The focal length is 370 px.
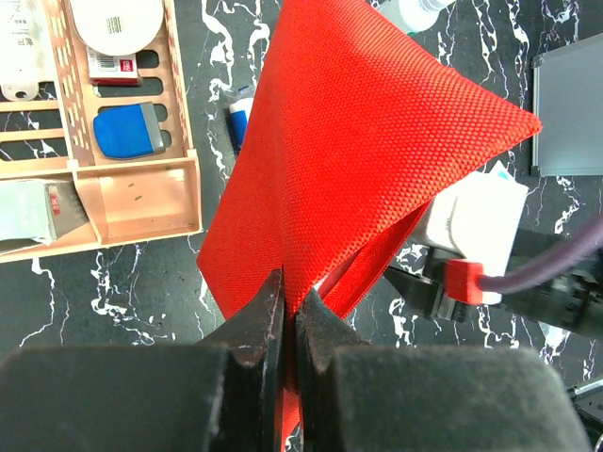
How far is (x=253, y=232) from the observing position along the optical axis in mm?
150

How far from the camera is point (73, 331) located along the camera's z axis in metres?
0.341

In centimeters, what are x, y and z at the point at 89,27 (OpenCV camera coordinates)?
(-16.0, -15.6, 28.3)

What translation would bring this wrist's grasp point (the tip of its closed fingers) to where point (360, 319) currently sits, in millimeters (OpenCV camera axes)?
(80, 90, 291)

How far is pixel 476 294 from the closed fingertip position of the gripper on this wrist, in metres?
0.088

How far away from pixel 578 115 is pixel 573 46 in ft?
0.265

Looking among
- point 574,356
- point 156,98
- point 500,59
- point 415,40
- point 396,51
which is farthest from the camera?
point 574,356

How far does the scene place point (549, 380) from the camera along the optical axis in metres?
0.031

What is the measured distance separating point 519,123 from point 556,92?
479 mm

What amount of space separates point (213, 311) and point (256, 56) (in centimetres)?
26.1

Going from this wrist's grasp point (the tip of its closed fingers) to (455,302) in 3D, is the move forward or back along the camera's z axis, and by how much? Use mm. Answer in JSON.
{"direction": "forward", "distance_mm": 75}

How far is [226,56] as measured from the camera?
1.168 ft

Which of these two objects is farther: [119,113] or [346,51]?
[119,113]

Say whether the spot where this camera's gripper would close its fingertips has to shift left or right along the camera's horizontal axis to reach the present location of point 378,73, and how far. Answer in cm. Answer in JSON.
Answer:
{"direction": "right", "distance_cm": 2.7}

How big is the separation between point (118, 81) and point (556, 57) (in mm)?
501

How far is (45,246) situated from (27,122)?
10.8 centimetres

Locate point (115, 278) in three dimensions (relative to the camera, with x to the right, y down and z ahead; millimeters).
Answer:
(-169, 47, 347)

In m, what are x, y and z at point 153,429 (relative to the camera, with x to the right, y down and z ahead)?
(-0.011, 0.016, 0.029)

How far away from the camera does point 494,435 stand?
0.029 m

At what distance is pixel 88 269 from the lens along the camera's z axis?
0.339 m

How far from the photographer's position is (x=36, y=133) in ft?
1.023

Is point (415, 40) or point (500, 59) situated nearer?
point (415, 40)

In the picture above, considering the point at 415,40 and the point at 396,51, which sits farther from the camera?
the point at 415,40

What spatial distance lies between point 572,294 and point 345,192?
186 mm

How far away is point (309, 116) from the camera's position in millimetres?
118

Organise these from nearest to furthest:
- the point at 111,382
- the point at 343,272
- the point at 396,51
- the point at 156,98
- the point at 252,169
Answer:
the point at 111,382 < the point at 396,51 < the point at 252,169 < the point at 343,272 < the point at 156,98

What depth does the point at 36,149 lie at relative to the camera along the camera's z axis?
0.314m
